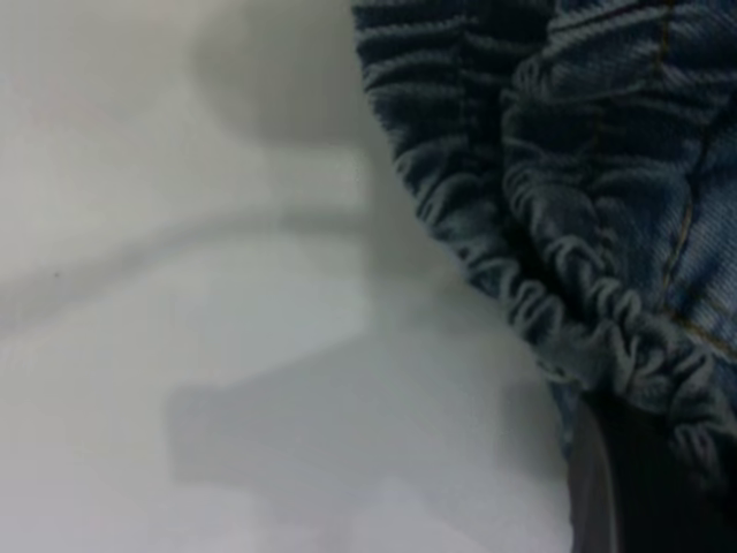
**Find the distance between the spot at <1, 296> and the camera.**
0.140 meters

**how far is it the spot at <1, 296> to the spot at <648, 459>**
0.121 meters

**depth check: the spot at <717, 529> beyond the spot at <13, 133>? Reply YES or NO.**
NO

**How far is the spot at <32, 172> from me, looking through this camera?**
0.138 meters

